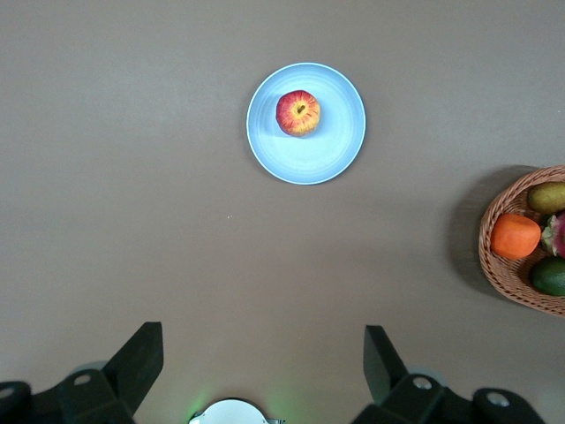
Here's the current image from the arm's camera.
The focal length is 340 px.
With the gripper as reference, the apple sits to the right.
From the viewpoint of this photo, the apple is 526 mm away.
